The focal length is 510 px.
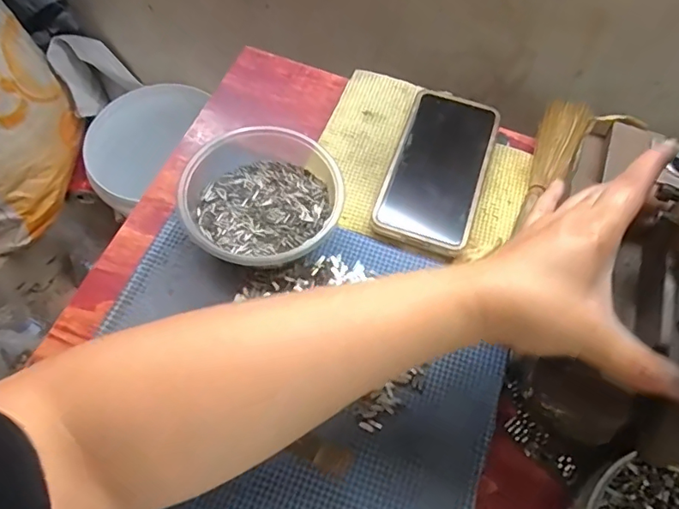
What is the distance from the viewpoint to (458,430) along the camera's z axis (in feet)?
1.10

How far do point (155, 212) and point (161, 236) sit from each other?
0.04 metres

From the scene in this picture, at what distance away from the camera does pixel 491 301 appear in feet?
0.87

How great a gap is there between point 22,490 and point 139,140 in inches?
35.43

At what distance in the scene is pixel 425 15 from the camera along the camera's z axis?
1.999 feet

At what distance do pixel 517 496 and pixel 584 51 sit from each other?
1.449 ft

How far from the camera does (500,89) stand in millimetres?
615

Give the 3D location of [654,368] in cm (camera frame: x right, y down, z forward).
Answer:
(15.4, 5.5, 25.1)

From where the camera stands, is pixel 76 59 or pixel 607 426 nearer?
pixel 607 426

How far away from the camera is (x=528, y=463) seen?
0.34 metres

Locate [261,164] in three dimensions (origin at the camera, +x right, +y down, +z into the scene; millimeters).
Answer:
(-62, -71, 408)

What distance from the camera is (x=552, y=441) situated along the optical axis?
0.34 meters

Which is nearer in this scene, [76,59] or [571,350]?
[571,350]

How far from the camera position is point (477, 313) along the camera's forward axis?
264 millimetres

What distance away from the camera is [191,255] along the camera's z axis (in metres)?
0.40

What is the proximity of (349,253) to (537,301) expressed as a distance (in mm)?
163

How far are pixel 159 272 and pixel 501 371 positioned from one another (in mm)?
258

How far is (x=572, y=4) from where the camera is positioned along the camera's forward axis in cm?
50.3

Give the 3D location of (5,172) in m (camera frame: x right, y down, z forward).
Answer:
(-0.555, -0.136, 0.856)

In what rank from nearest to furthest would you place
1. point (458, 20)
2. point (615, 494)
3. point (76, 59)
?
point (615, 494)
point (458, 20)
point (76, 59)

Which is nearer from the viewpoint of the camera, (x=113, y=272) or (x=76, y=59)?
(x=113, y=272)

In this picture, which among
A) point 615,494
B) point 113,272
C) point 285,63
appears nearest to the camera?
point 615,494

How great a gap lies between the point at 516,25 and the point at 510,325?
40.3 cm
